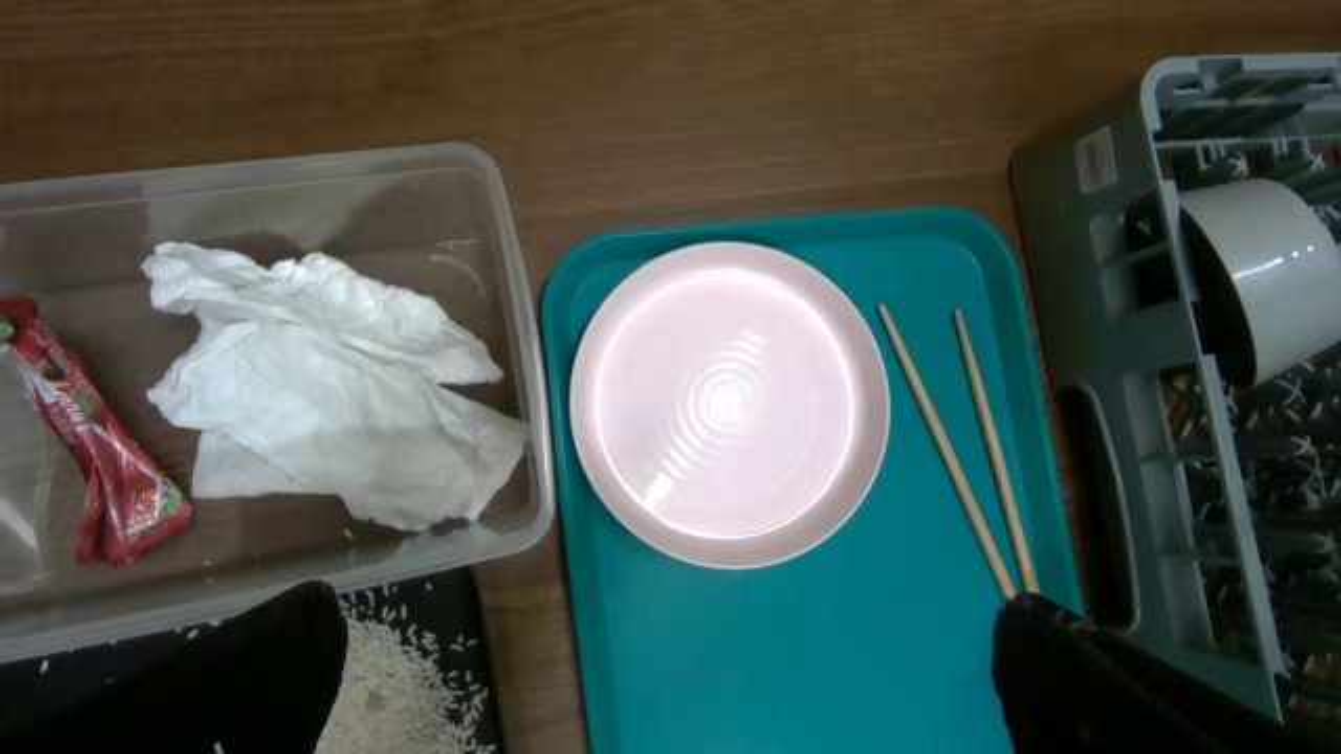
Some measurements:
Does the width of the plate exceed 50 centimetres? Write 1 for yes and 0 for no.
0
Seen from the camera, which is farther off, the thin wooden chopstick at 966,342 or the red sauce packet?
The thin wooden chopstick
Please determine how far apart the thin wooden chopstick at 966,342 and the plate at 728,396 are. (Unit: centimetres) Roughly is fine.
17 centimetres
